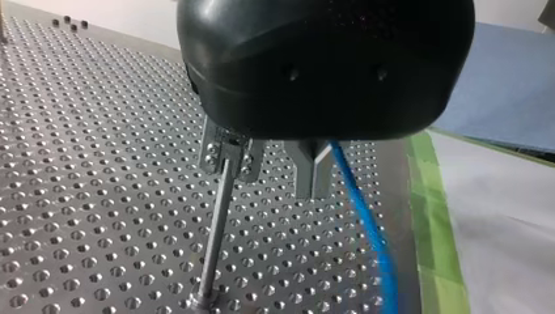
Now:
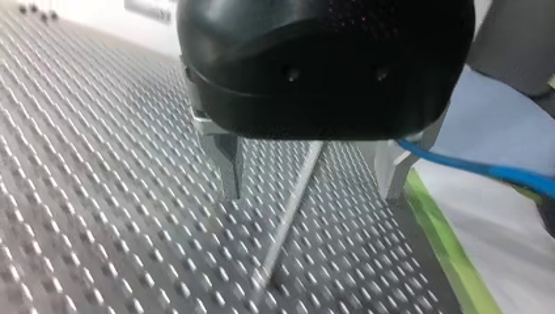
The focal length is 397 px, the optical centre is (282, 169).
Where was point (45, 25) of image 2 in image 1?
[73, 35]
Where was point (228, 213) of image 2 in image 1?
[190, 229]
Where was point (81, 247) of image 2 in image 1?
[34, 272]
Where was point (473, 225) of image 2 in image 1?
[486, 226]
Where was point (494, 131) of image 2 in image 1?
[554, 106]
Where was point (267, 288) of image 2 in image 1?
[202, 310]
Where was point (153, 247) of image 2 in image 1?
[100, 270]
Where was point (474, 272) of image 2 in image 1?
[459, 286]
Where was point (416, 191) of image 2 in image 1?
[426, 188]
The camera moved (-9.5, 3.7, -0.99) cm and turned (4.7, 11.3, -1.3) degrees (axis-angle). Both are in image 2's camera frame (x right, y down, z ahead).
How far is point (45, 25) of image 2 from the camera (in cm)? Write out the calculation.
Match in image 1: (73, 35)
Lens distortion: small
Without the rotation = (73, 35) rotated by (-4.7, -11.3, 1.3) degrees = (-29, 49)
Disparity in x = -29 - 45 = -74 px
Pixels from centre = -29 - 282 = -311 px
Depth = (focal length × move right - pixels from centre × move ahead) / disparity = (397 × (-9.5) - (-311) × (-0.99)) / (-74) = (-3771.5 - 307.89) / (-74) = -4079.39 / (-74) = 55.1 cm
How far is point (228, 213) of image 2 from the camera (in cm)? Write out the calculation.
Match in image 1: (190, 229)
Lens distortion: small
Without the rotation = (190, 229) rotated by (-4.7, -11.3, 1.3) degrees = (98, 265)
Disparity in x = 98 - 228 = -130 px
Pixels from centre = 98 - 282 = -184 px
Depth = (focal length × move right - pixels from centre × move ahead) / disparity = (397 × (-9.5) - (-184) × (-0.99)) / (-130) = (-3771.5 - 182.16) / (-130) = -3953.66 / (-130) = 30.4 cm
